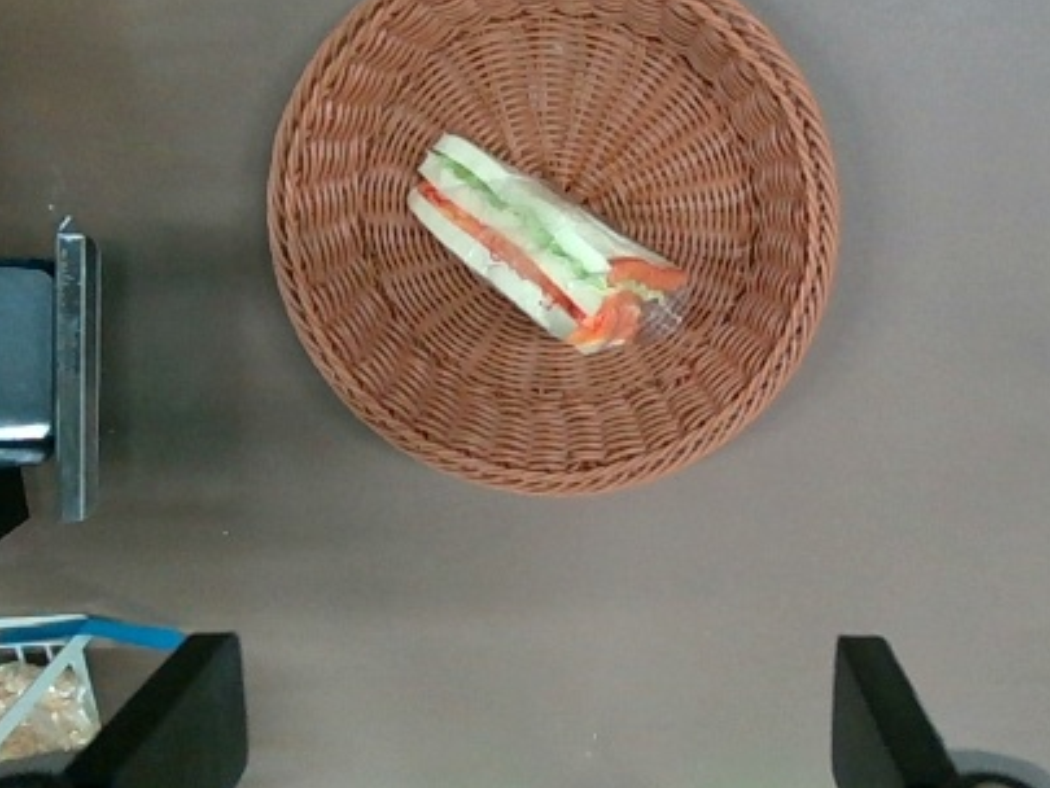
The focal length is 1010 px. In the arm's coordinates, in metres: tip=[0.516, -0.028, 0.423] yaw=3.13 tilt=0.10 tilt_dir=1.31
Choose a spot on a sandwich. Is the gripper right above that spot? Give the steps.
Sandwich: at (543, 239)
Spot straight below the gripper: (606, 274)
Gap right in the picture ≈ -0.030 m
Gap up in the picture ≈ 0.012 m
Picture right, in the arm's axes = (cos(yaw), sin(yaw)) = (cos(3.13), sin(3.13)) = (-1.000, 0.012)
Picture up, in the arm's axes = (-sin(yaw), cos(yaw)) = (-0.012, -1.000)
Move = gap right × picture right + gap up × picture up = -0.030 × (-1.000, 0.012) + 0.012 × (-0.012, -1.000) = (0.030, -0.012) m
Goal = tip + move = (0.516, -0.028) + (0.030, -0.012) = (0.546, -0.040) m
Distance to move = √(0.030² + (-0.012)²) = 0.032 m
Lined up (within 0.02 m)? 0.032 ≥ 0.02, so no
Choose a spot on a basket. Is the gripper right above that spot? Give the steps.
Basket: at (369, 58)
Spot straight below the gripper: (606, 274)
Gap right in the picture ≈ -0.120 m
Gap up in the picture ≈ 0.096 m
Picture right, in the arm's axes = (cos(yaw), sin(yaw)) = (cos(3.13), sin(3.13)) = (-1.000, 0.012)
Picture up, in the arm's axes = (-sin(yaw), cos(yaw)) = (-0.012, -1.000)
Move = gap right × picture right + gap up × picture up = -0.120 × (-1.000, 0.012) + 0.096 × (-0.012, -1.000) = (0.119, -0.097) m
Goal = tip + move = (0.516, -0.028) + (0.119, -0.097) = (0.635, -0.125) m
Distance to move = √(0.119² + (-0.097)²) = 0.154 m
Lined up (within 0.02 m)? 0.154 ≥ 0.02, so no
